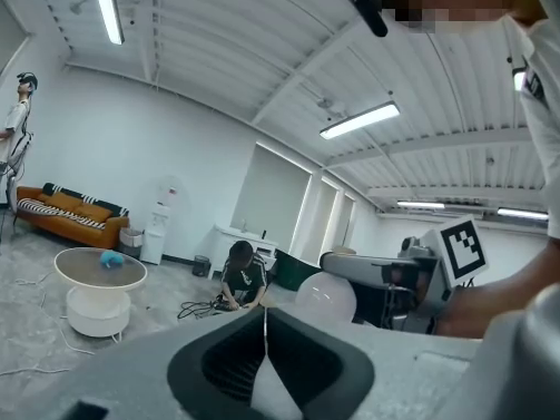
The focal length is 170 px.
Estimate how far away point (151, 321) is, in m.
1.093
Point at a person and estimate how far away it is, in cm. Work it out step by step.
Location: (242, 273)
Endpoints: (221, 272), (266, 283)
Size in pixels = √((266 - 221)² + (283 - 272)²) = 46 px
Actual size ≈ 50.0 cm
Depth = focal length · actual size / size in pixels = 170 · 50.0 / 46 = 184.8 cm
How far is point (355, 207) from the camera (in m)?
4.623
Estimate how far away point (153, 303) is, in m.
1.323
